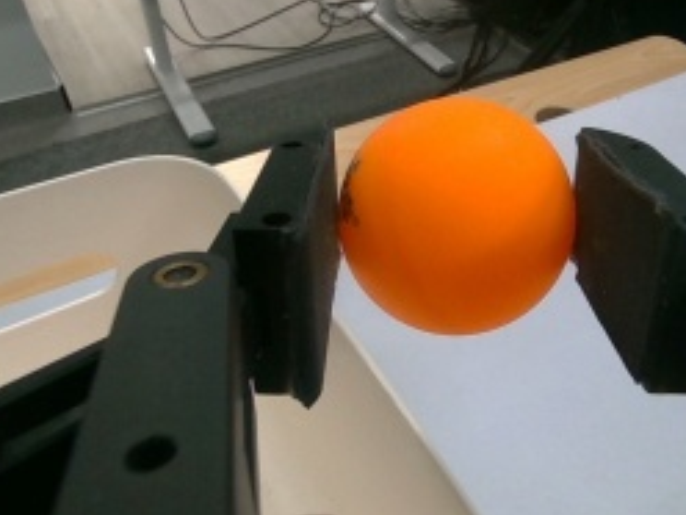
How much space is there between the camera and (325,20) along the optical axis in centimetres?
216.5

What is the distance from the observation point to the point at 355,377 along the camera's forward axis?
0.18 m

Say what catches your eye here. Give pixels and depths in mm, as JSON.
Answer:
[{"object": "orange ball", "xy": [460, 214], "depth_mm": 103}]

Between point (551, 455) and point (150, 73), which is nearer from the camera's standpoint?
point (551, 455)

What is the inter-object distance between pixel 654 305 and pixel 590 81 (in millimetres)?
604

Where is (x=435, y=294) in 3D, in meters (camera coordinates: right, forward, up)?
(0.017, 0.109, -0.007)

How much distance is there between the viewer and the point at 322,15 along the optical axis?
220.0cm

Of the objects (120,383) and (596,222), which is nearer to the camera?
(120,383)

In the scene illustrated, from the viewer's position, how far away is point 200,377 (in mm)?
63

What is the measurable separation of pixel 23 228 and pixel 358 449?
0.15m

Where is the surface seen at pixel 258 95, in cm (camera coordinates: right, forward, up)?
(-24.6, 180.1, 48.3)

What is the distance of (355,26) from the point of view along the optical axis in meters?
2.13

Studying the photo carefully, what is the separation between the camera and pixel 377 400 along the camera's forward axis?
17.5cm

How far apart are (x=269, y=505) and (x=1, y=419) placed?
23.3 cm

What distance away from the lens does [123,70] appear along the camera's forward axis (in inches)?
74.39

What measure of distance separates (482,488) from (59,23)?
7.439ft

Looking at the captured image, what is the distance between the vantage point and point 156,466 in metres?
0.06
